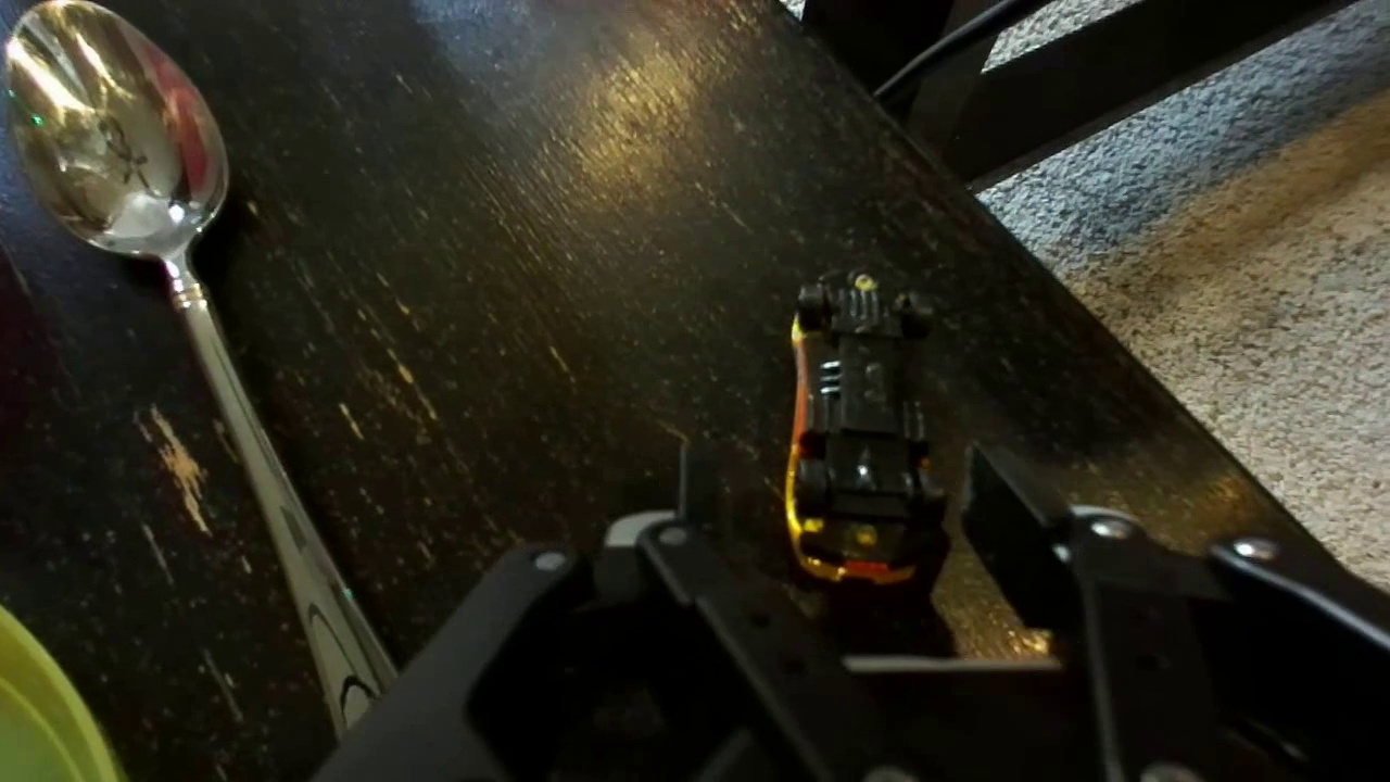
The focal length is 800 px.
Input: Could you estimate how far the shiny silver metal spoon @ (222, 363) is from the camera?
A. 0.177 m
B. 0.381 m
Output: A
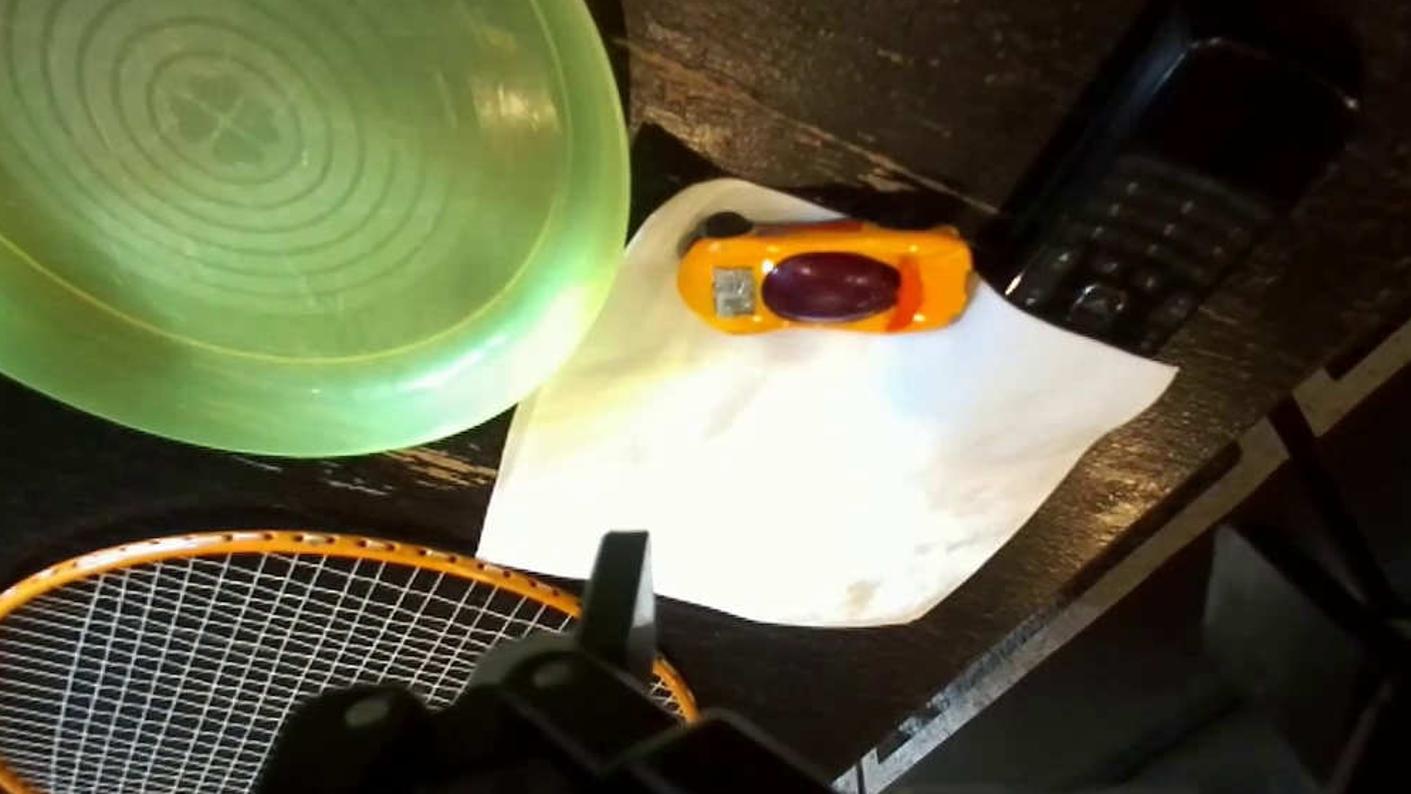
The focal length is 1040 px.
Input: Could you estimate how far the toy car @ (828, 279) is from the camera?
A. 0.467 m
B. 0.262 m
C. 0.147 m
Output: B
